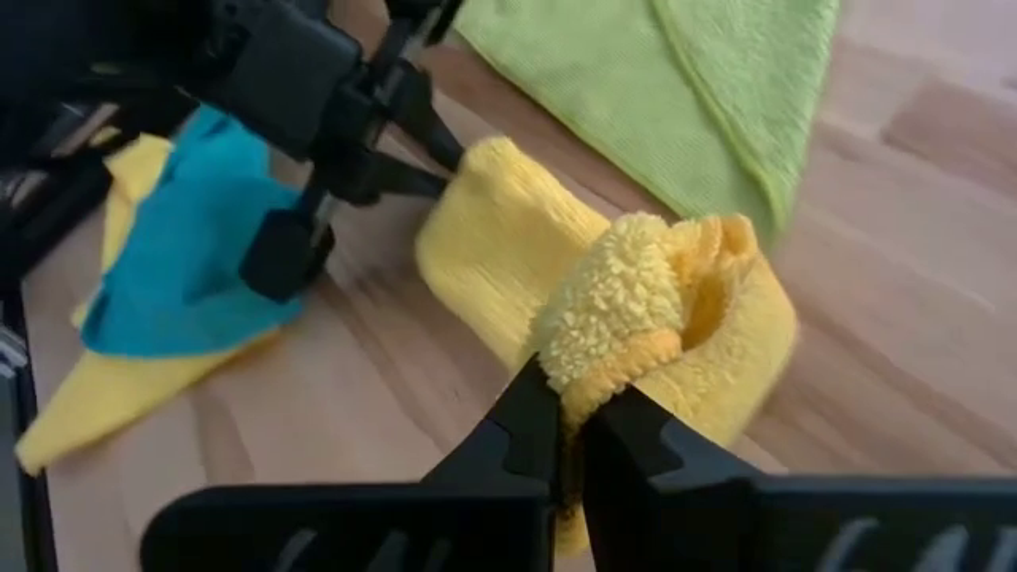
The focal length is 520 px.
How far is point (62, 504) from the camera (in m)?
0.317
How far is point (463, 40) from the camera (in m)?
0.364
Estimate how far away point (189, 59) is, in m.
0.207
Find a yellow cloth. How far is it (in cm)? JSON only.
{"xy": [115, 388], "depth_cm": 31.1}
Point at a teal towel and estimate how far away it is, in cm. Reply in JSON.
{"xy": [175, 309], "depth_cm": 28.3}
